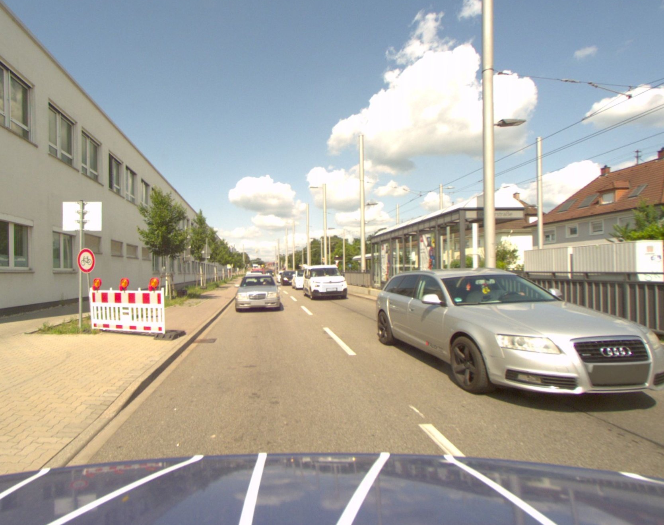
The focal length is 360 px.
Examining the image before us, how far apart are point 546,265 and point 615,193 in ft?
124

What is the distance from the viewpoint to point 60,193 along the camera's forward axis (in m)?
13.1

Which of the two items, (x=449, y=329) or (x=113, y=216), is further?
(x=113, y=216)

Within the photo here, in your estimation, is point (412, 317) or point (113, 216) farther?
point (113, 216)

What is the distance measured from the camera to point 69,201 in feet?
45.3

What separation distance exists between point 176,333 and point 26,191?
8.25 m

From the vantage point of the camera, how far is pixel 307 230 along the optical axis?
41935mm

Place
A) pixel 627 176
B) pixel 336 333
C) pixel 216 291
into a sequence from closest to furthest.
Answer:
1. pixel 336 333
2. pixel 216 291
3. pixel 627 176

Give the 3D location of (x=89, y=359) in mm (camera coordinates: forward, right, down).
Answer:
(5851, -4448, 1771)

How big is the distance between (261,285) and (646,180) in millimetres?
38269

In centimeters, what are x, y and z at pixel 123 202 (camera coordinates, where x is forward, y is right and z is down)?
(2016, -1283, -367)

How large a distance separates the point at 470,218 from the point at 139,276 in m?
20.9

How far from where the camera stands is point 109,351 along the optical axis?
6.52 meters

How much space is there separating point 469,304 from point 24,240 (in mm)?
14033

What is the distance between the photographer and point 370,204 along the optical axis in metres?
21.6

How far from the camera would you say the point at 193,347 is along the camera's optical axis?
7704mm

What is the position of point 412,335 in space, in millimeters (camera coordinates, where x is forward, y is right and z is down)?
(6097, 1202, 1169)

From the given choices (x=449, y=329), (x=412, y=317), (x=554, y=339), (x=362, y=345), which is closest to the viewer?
(x=554, y=339)

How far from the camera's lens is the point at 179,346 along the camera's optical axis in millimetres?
7271

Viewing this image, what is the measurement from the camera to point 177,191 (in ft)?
117

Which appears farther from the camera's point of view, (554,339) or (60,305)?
(60,305)

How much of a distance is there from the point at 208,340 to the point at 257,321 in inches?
120

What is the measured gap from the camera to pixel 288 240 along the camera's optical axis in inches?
2586
